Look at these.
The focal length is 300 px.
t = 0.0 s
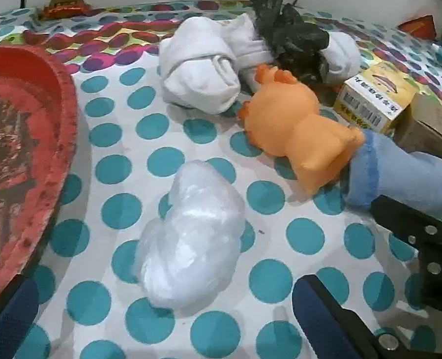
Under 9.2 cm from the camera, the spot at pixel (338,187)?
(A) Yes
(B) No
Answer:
(B) No
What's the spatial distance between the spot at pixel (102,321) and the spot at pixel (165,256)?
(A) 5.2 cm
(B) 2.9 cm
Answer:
(A) 5.2 cm
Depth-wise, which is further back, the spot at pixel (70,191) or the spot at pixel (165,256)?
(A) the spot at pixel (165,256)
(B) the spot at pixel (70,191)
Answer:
(B) the spot at pixel (70,191)
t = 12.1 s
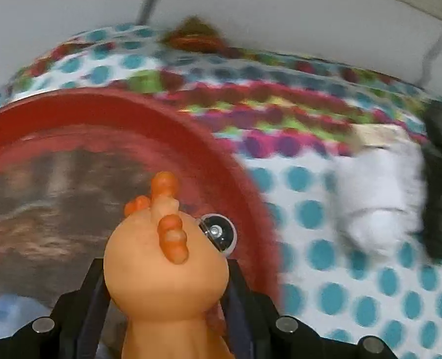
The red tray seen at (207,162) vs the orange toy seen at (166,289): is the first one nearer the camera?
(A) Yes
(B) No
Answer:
(B) No
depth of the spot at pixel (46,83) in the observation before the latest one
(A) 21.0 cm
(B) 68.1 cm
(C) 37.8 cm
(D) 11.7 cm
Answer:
(A) 21.0 cm
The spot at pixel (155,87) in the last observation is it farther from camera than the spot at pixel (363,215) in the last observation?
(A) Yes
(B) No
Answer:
(A) Yes
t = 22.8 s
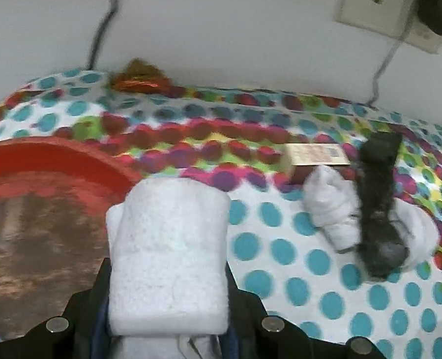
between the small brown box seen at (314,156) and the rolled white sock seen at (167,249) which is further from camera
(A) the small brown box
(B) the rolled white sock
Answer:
(A) the small brown box
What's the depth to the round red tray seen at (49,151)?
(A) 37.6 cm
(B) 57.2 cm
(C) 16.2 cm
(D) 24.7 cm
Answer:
(D) 24.7 cm
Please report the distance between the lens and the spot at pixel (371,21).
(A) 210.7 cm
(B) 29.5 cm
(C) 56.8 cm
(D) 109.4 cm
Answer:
(B) 29.5 cm
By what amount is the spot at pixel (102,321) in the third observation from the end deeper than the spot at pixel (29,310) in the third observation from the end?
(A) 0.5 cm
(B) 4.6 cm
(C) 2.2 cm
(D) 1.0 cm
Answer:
(B) 4.6 cm
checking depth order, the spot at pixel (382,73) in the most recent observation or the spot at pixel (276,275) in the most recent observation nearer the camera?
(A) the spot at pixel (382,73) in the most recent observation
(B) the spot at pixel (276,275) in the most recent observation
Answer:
(B) the spot at pixel (276,275) in the most recent observation
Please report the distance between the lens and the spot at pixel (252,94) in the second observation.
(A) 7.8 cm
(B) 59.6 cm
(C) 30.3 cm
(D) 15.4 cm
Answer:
(C) 30.3 cm
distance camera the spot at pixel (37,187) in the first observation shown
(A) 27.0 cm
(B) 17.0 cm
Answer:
(B) 17.0 cm
